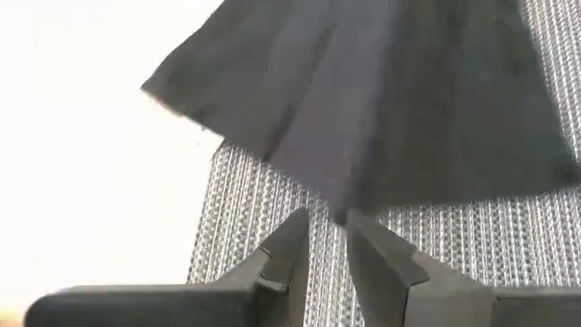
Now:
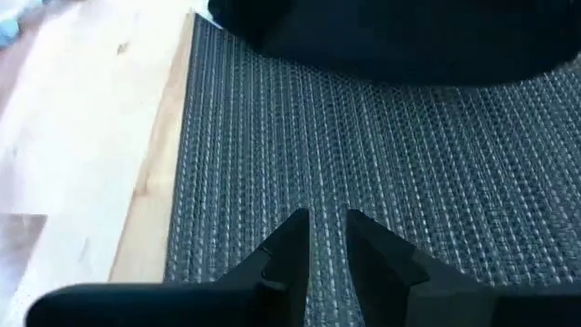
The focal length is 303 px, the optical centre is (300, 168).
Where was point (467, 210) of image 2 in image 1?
[461, 225]
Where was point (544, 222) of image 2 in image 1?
[524, 249]
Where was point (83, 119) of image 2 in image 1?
[139, 76]
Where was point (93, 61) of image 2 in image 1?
[151, 17]
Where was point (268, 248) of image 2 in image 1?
on the gripper
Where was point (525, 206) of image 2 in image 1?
[512, 232]
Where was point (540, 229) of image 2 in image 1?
[518, 254]
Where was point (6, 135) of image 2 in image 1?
[72, 78]
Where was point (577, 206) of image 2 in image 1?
[557, 239]
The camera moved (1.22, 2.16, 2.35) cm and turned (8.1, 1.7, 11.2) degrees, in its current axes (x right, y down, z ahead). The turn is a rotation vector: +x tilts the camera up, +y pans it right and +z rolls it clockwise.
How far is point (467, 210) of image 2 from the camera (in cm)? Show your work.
Match in image 1: (461, 225)
Lens distortion: small
Corrected for the turn = (461, 225) rotated by (-8.1, -1.7, -11.2) degrees = (466, 237)
Shift in y = 237 - 210 = 27 px
Pixels from centre = 237 - 168 = 69 px
Depth = (focal length × move down - pixels from centre × move ahead) / shift = (303 × 2.16 - 69 × 2.35) / 27 = (654.48 - 162.15) / 27 = 492.33 / 27 = 18.2 cm
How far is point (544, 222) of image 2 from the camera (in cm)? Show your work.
Match in image 1: (524, 249)
Lens distortion: small
Corrected for the turn = (524, 249) rotated by (-8.1, -1.7, -11.2) degrees = (534, 248)
Shift in y = 248 - 222 = 26 px
Pixels from centre = 248 - 168 = 80 px
Depth = (focal length × move down - pixels from centre × move ahead) / shift = (303 × 2.16 - 80 × 2.35) / 26 = (654.48 - 188) / 26 = 466.48 / 26 = 17.9 cm
